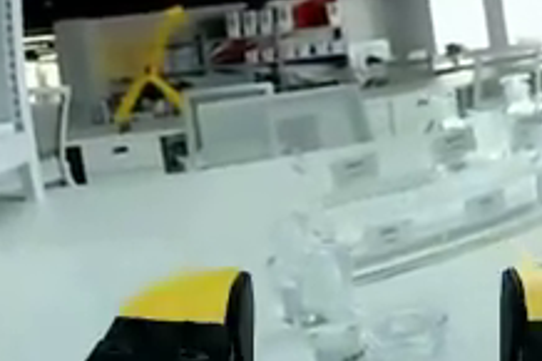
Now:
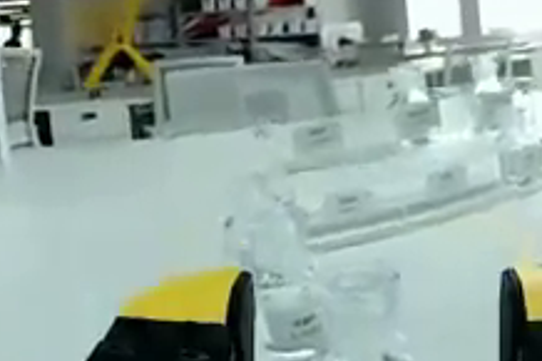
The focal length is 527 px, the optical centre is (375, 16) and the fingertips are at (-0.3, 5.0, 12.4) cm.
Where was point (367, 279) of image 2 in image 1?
[416, 321]
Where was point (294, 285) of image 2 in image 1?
[340, 323]
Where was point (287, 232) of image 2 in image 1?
[333, 274]
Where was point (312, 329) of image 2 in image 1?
out of view
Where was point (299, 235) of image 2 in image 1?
[343, 273]
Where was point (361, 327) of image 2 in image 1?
out of view
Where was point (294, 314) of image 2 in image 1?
[342, 352]
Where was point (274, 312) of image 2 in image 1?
[322, 350]
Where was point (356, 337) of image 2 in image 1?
out of view
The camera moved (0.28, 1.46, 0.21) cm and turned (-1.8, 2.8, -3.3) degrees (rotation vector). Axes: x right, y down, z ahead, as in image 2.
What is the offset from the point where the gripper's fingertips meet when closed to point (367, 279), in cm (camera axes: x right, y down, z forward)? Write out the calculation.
Match in image 1: (416, 321)
Lens distortion: too large to triangulate
Estimated depth ≈ 19.0 cm
Right of the camera ≈ -0.3 cm
Down from the camera ≈ 10.4 cm
Offset = (right, down, depth) - fingertips = (-0.3, 10.4, 19.0) - (-0.3, 5.0, 12.4) = (0.0, 5.4, 6.6) cm
Would closing now pinch that exact spot? no
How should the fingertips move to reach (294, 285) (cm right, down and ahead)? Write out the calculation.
Match in image 1: (340, 323)
Lens distortion: too large to triangulate
Estimated depth ≈ 27.1 cm
Right of the camera ≈ -4.6 cm
Down from the camera ≈ 15.4 cm
Offset = (right, down, depth) - fingertips = (-4.6, 15.4, 27.1) - (-0.3, 5.0, 12.4) = (-4.3, 10.4, 14.7) cm
Would closing now pinch that exact spot? no
